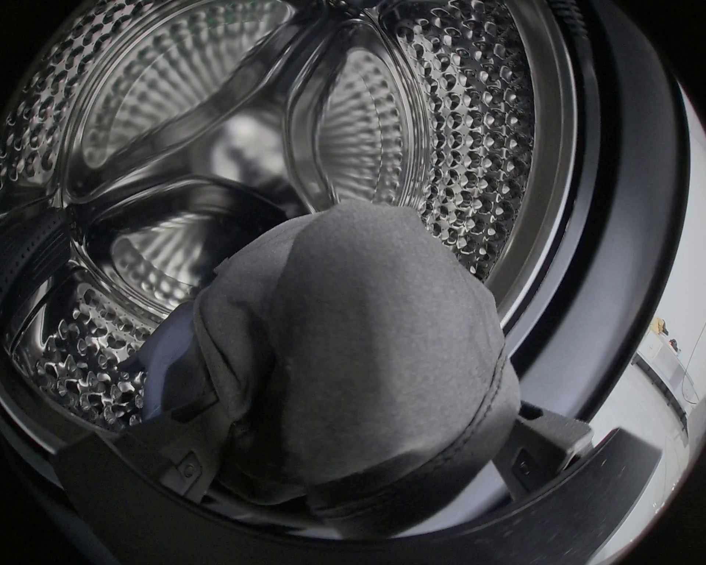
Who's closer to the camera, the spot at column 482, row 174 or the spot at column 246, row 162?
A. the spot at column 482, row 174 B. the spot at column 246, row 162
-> B. the spot at column 246, row 162
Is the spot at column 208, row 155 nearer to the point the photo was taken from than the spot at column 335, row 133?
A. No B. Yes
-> B. Yes
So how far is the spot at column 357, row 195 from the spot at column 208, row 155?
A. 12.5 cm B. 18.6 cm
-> B. 18.6 cm
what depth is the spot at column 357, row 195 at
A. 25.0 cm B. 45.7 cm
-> A. 25.0 cm
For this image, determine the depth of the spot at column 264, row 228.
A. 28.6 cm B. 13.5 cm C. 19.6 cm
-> C. 19.6 cm
